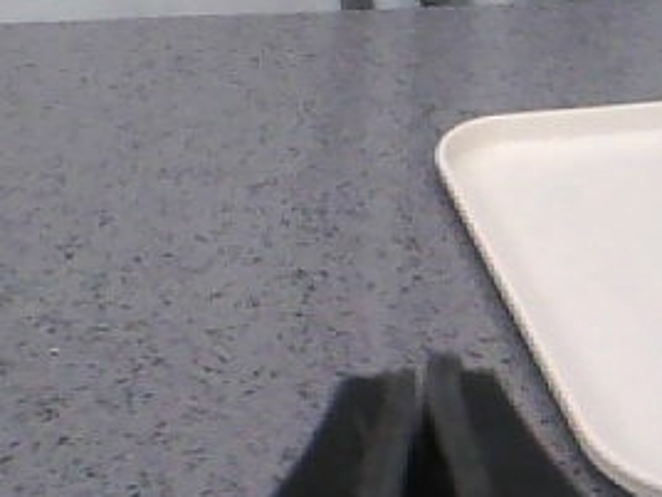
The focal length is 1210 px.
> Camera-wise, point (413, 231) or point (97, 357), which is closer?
point (97, 357)
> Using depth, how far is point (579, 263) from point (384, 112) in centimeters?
13.5 centimeters
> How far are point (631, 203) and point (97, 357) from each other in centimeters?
19.5 centimeters
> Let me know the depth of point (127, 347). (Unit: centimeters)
36.7 centimeters
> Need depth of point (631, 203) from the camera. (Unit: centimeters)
43.2 centimeters
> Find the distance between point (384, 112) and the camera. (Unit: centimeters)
50.2 centimeters
